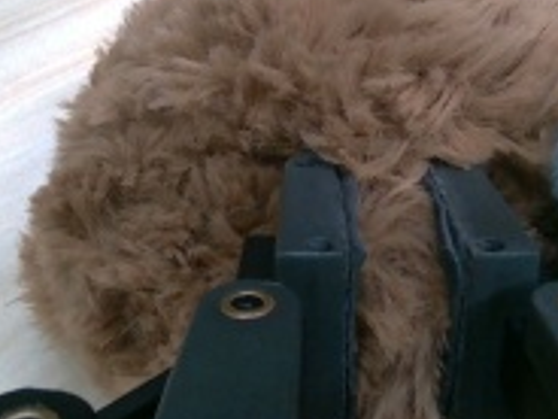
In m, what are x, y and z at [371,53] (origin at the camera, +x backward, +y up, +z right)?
(-0.108, 0.026, 0.016)

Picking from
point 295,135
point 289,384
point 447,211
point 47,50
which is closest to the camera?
point 289,384

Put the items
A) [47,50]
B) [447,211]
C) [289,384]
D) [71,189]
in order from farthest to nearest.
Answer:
[47,50] → [71,189] → [447,211] → [289,384]

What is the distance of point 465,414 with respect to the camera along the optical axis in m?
0.085

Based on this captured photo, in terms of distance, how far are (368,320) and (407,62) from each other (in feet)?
0.143

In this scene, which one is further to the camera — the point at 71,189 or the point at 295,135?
the point at 71,189

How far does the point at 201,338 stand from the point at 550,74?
0.073 metres

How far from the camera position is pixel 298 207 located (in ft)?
0.295

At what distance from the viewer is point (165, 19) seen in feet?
0.445

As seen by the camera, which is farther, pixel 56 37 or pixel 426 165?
pixel 56 37

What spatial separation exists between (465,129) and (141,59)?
0.215 ft

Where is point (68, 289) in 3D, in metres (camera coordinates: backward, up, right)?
(-0.127, -0.015, -0.039)

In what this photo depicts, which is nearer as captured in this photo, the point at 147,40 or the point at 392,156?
the point at 392,156

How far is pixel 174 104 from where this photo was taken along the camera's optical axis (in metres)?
0.120

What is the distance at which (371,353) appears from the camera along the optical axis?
0.297ft

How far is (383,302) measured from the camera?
0.091 metres

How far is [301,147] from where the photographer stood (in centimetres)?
10.9

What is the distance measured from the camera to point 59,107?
8.85 inches

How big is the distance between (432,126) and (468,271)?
31mm

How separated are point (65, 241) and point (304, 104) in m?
0.055

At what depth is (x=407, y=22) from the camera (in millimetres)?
110

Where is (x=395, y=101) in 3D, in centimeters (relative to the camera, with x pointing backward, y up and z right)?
(-10.3, 1.7, 1.9)
